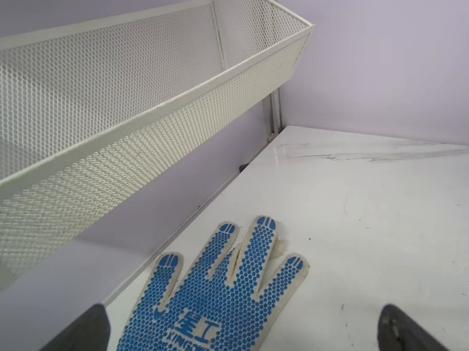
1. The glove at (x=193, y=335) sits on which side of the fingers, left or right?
left
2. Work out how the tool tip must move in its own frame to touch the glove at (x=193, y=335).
left by 42 mm, then down by 132 mm, then forward by 83 mm
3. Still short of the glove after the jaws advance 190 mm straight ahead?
no
